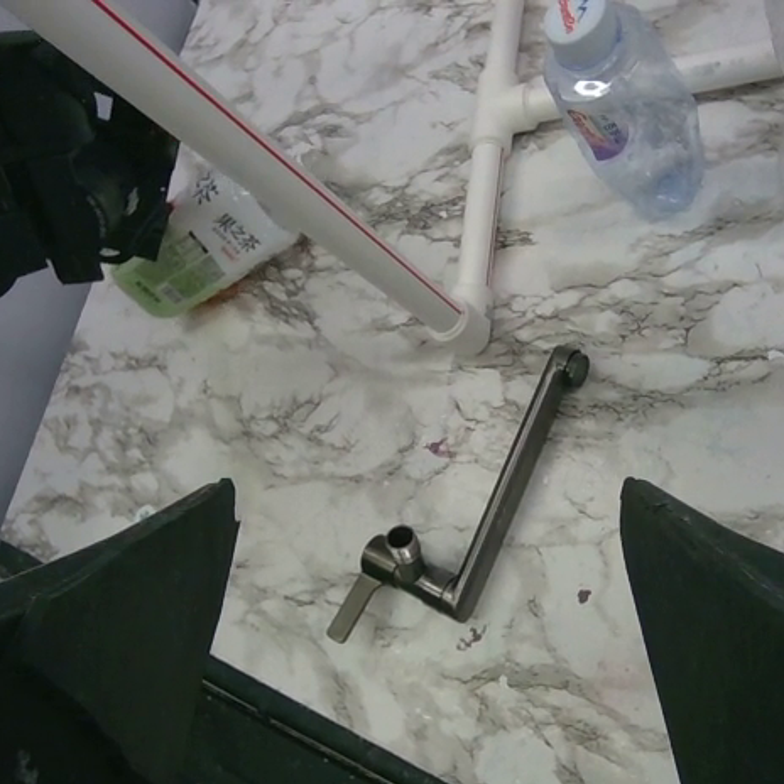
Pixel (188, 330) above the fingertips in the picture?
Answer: yes
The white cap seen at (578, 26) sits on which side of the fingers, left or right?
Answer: right
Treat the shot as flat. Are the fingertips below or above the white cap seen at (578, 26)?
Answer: below
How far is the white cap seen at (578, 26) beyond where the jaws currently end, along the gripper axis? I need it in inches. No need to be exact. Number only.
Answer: 10
